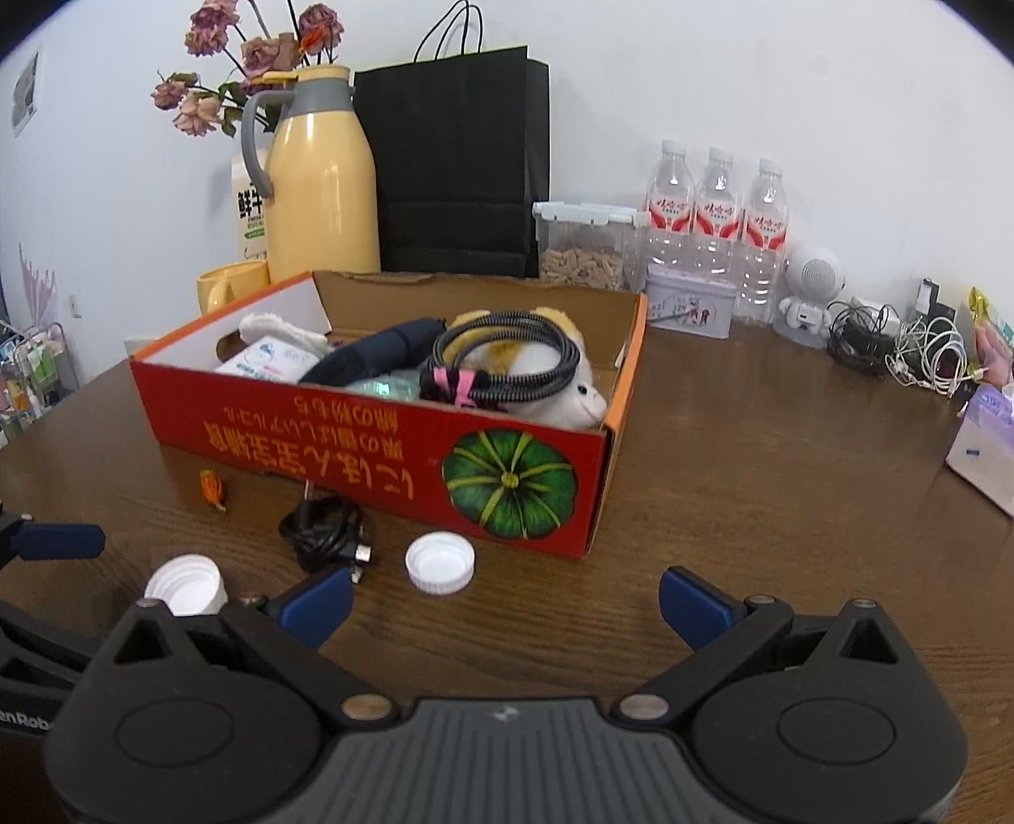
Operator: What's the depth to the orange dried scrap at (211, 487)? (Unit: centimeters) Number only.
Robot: 23.5
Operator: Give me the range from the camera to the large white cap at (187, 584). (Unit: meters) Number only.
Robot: 0.171
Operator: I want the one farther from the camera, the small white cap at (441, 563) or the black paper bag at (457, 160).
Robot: black paper bag
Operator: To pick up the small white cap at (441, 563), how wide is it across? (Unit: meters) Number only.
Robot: 0.031
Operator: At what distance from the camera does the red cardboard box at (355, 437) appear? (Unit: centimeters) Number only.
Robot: 21.1
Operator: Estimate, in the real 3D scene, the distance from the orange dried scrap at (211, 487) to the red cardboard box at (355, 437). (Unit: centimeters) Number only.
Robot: 10.7
